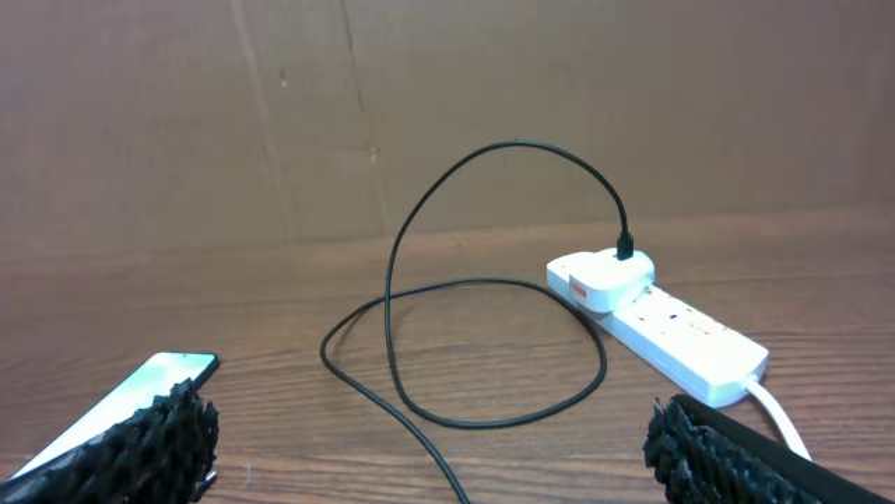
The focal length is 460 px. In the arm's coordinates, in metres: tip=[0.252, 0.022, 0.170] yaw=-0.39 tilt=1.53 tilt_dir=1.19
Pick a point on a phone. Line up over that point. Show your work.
Phone: pixel (172, 366)
Spot straight below the gripper: below the image
Error right in the image ≈ -0.278 m
Error up in the image ≈ 0.255 m
Image right, in the arm's axes = (cos(yaw), sin(yaw)) = (cos(-0.39), sin(-0.39)) = (0.925, -0.380)
Image up, in the arm's axes = (-sin(yaw), cos(yaw)) = (0.380, 0.925)
Move = error right × image right + error up × image up = -0.278 × (0.925, -0.380) + 0.255 × (0.380, 0.925) = (-0.160, 0.342) m
Target = tip + move = (0.252, 0.022) + (-0.160, 0.342) = (0.092, 0.364) m
Distance to move = √((-0.160)² + 0.342²) = 0.378 m
Already lined up (within 0.02 m)? 0.378 ≥ 0.02, so no
